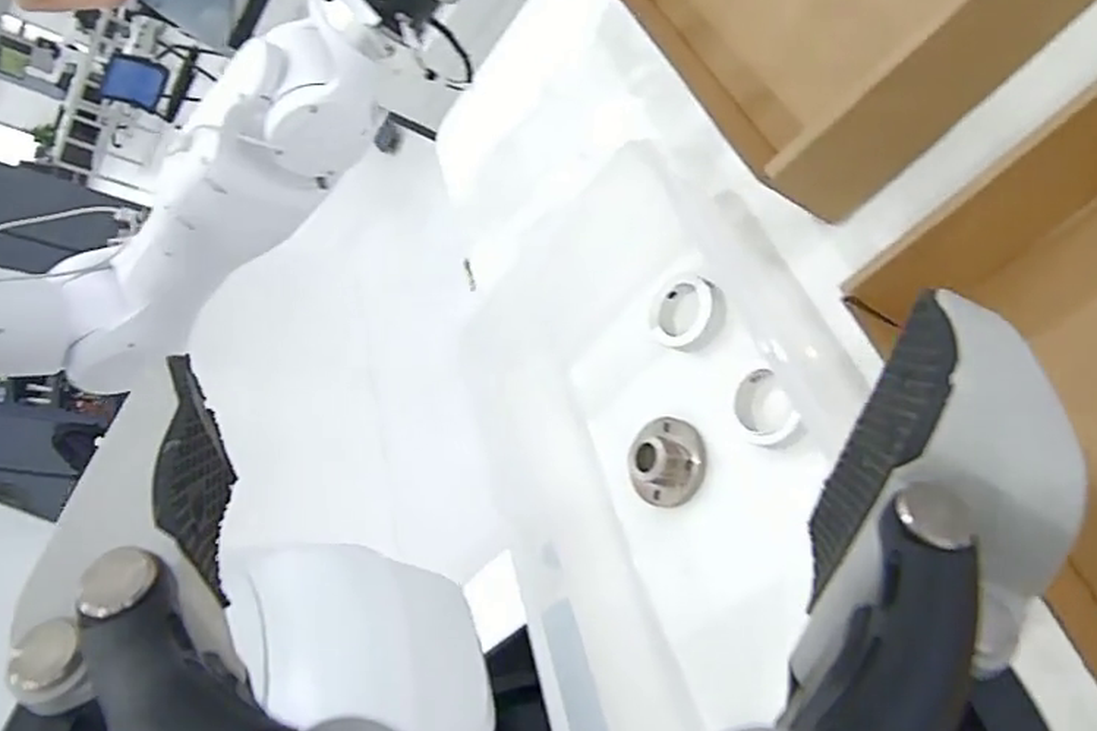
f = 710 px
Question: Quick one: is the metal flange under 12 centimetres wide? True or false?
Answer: true

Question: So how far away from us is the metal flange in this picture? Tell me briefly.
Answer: 42.6 centimetres from the camera.

